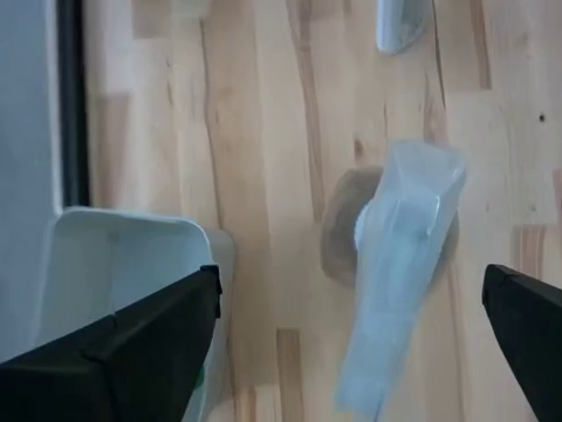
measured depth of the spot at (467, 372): 32.7 cm
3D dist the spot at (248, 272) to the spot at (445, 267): 18.7 cm
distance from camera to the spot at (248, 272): 37.6 cm
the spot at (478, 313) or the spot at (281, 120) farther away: the spot at (281, 120)
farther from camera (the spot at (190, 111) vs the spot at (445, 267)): the spot at (190, 111)
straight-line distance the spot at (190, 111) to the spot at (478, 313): 34.2 cm
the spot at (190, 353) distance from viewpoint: 8.9 cm
